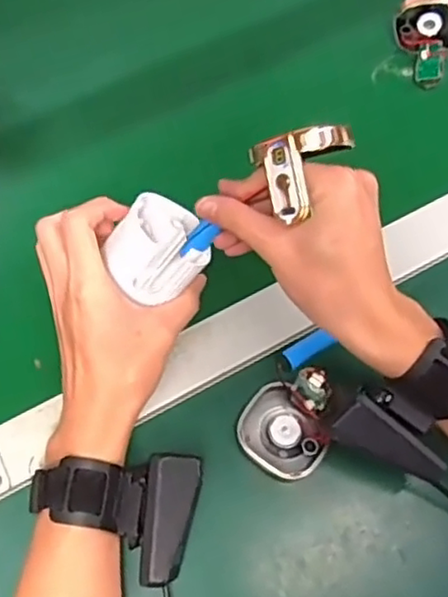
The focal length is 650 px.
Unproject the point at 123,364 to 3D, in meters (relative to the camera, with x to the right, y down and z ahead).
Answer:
(-0.059, 0.038, 0.381)

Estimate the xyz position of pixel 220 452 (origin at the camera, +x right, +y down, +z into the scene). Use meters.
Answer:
(-0.003, 0.097, 0.423)

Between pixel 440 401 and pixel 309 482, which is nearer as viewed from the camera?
pixel 440 401

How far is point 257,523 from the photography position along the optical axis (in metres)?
0.41

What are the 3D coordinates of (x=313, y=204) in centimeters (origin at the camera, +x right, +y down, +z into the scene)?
(4.8, -5.1, 35.1)

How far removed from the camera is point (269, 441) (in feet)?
1.40

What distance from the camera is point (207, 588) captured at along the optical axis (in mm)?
399

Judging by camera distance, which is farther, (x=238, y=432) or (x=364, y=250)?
(x=238, y=432)

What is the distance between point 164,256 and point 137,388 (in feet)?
0.27

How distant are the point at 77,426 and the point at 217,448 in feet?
0.31

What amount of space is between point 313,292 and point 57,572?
0.20 meters

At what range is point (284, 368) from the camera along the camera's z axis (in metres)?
0.44

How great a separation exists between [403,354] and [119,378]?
0.16 meters

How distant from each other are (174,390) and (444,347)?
16.6 cm

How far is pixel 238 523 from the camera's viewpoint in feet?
1.35

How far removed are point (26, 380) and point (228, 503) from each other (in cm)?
17.8

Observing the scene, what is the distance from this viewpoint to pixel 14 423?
42.7 cm

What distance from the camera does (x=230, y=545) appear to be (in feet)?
1.34

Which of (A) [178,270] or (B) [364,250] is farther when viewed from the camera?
(A) [178,270]

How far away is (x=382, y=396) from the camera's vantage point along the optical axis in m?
0.38

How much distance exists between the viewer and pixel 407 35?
55.8 centimetres
